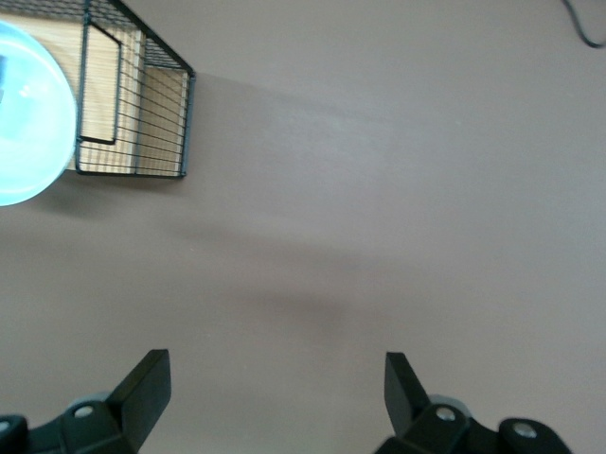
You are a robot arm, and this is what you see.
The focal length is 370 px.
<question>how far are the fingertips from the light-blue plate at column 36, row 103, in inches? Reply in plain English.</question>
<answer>Close to 15.5 inches.</answer>
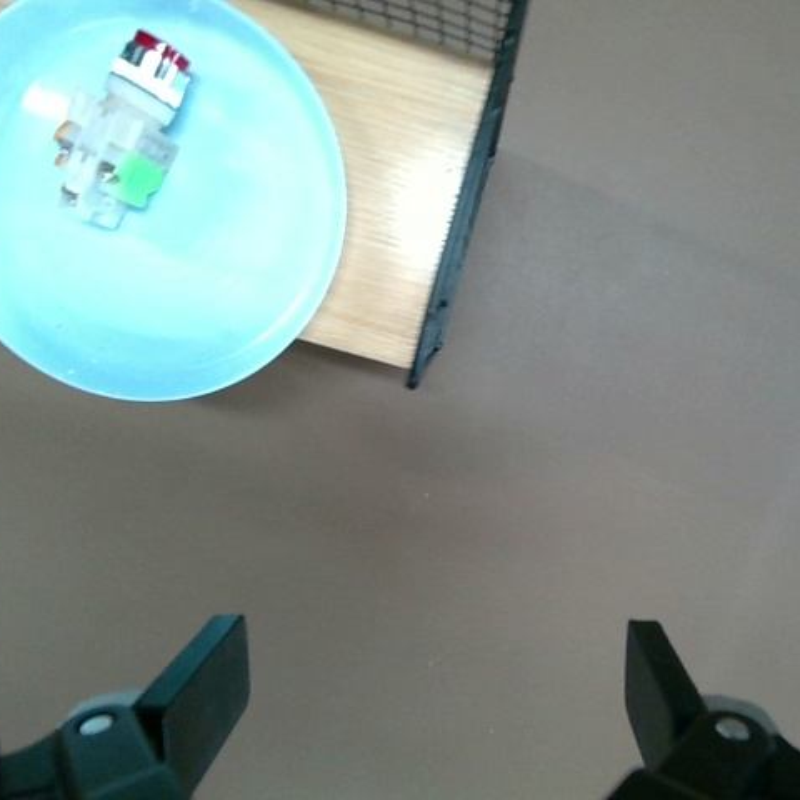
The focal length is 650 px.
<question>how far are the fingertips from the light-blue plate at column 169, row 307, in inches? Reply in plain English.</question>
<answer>Close to 9.1 inches.</answer>
